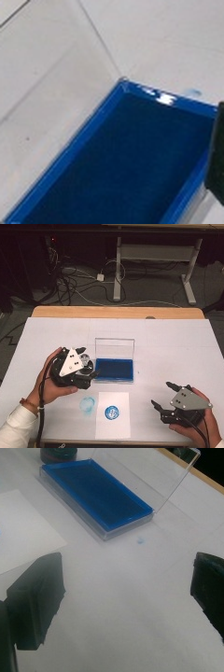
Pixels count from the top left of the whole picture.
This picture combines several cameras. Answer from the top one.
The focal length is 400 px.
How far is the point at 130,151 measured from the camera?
241 millimetres

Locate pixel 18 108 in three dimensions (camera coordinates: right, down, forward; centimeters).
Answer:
(-5.7, -0.2, 23.9)

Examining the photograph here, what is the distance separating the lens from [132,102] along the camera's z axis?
0.884 feet

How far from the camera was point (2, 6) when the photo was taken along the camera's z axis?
418 mm

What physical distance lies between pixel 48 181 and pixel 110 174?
3.7 centimetres

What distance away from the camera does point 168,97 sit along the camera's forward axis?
267 mm

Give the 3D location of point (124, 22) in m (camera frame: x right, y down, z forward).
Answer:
(0.009, -0.077, 0.360)

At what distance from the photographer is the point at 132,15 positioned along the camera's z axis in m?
0.36

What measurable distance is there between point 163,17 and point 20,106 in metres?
0.17

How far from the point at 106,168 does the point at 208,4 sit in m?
0.19

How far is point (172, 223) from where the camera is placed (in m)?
0.20

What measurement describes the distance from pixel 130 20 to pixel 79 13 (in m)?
0.10

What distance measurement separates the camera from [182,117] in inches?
10.00

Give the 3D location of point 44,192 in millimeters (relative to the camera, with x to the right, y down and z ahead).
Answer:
(-40, 47, 228)

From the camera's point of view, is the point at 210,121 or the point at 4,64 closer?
the point at 4,64

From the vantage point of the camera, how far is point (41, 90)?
250 millimetres

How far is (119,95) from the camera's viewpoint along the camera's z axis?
10.78 inches

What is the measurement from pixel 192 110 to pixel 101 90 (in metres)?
0.07

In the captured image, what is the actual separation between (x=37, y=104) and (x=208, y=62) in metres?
0.13
